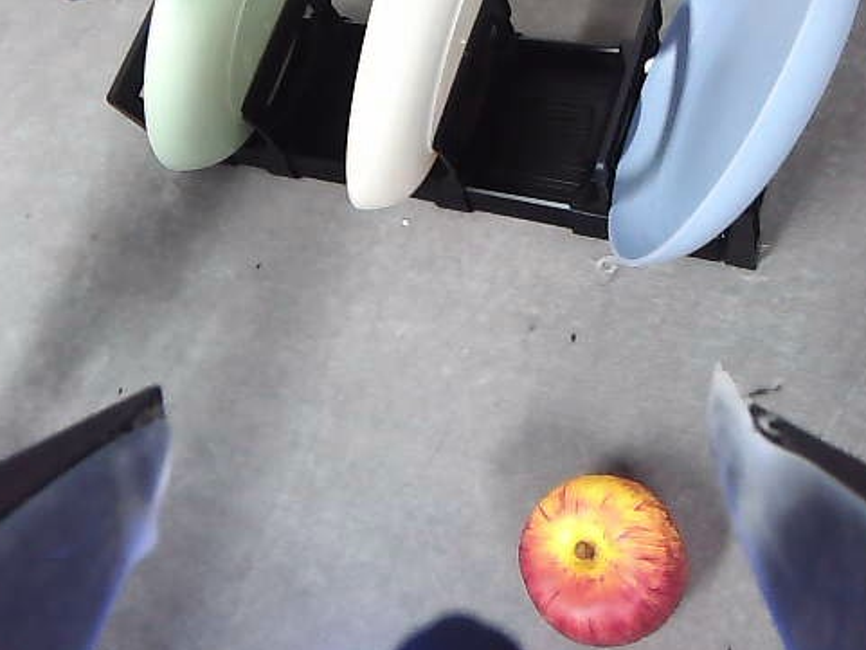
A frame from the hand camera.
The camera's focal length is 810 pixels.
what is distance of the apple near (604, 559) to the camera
0.343 m, roughly.
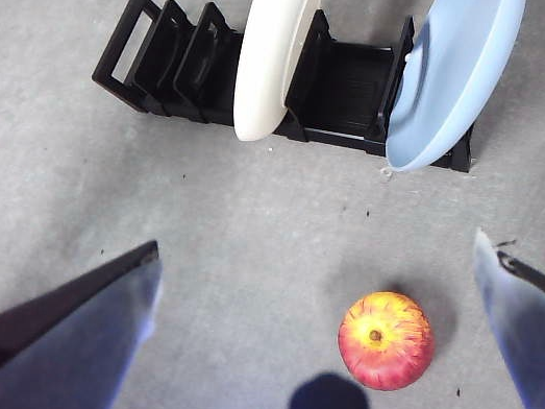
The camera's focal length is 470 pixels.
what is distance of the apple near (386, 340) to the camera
0.345 m, roughly.
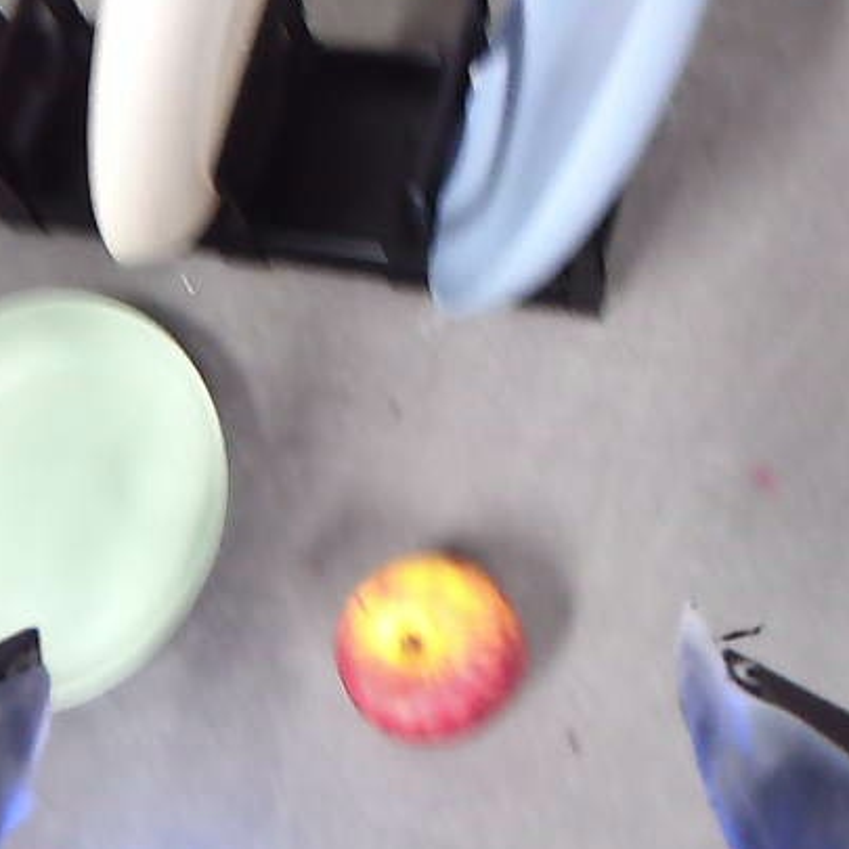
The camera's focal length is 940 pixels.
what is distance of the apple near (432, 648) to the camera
0.344 m, roughly.
